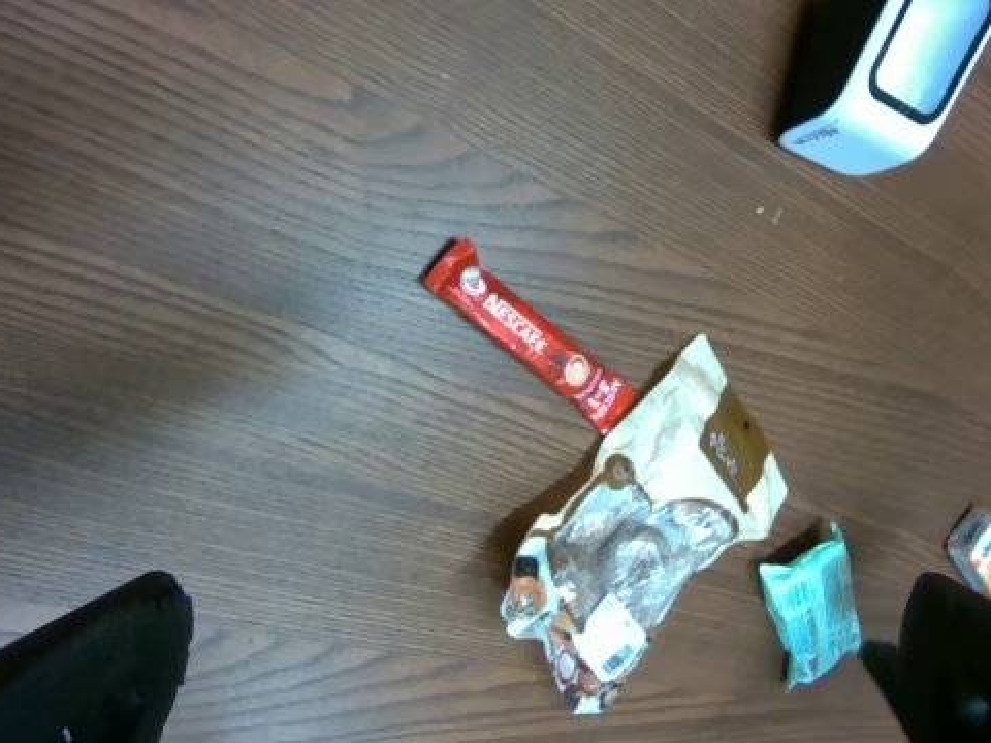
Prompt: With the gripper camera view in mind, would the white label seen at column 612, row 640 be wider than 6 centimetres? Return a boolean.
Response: False

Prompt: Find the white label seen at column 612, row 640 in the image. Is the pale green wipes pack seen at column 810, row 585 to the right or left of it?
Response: Right.

